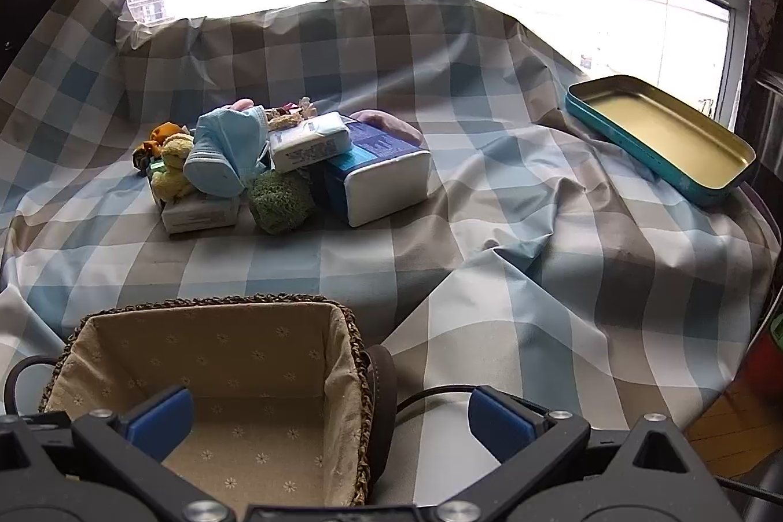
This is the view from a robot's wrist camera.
Say which is more distant from the camera: the cloth-lined wicker basket at column 214, row 308 or the yellow plush at column 173, row 163. Answer in a sentence.
My answer is the yellow plush.
What gripper opening do I need for the green fuzzy ball at column 280, row 201? Tell me briefly.
Around 59 mm, I'd say.
Identify the one closer to the camera: the teal metal tin lid at column 660, row 134 or the blue-and-white box at column 382, row 175. Answer in a sentence.
It looks like the blue-and-white box is nearer.
Estimate the distance from the camera to the green fuzzy ball at column 280, row 201. Tell me briefly.
382 mm or so.
